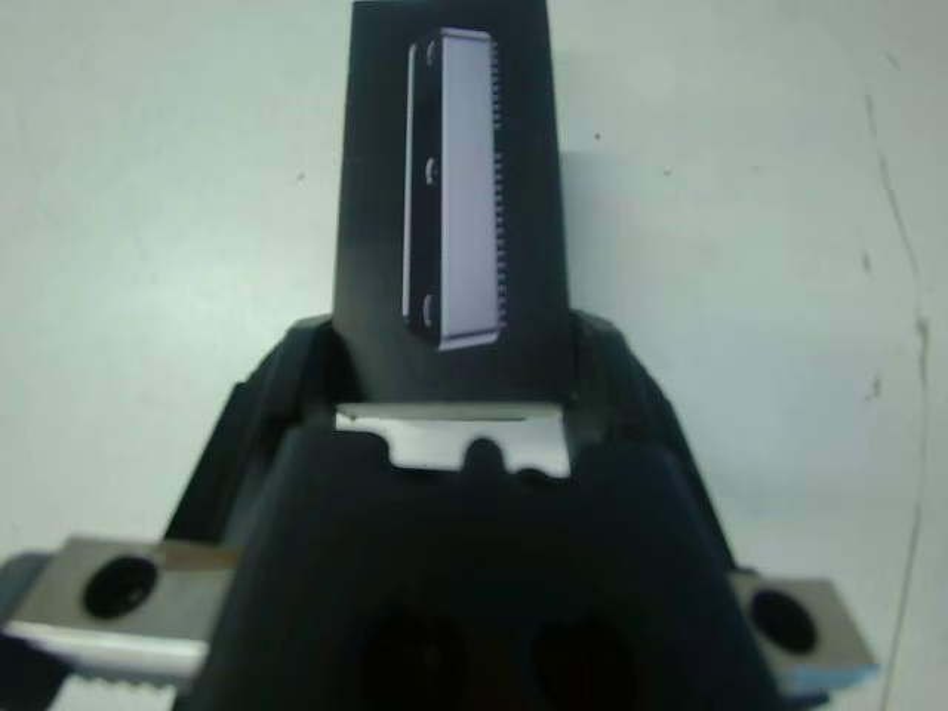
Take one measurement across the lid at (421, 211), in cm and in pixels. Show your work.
Real span ≈ 5.3 cm
Opposite edges: (339, 214), (560, 207)
Span in pixels = √((560 - 339)² + (214 - 207)²) = 221 px
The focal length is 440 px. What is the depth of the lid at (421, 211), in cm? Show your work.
Depth = focal length × real span / span in pixels = 440 × 5.3 / 221 = 10.6 cm
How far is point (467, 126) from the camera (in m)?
0.107
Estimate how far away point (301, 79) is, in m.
0.177
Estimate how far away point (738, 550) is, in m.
0.158
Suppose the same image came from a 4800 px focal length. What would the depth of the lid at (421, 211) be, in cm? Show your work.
Depth = focal length × real span / span in pixels = 4800 × 5.3 / 221 = 115.1 cm
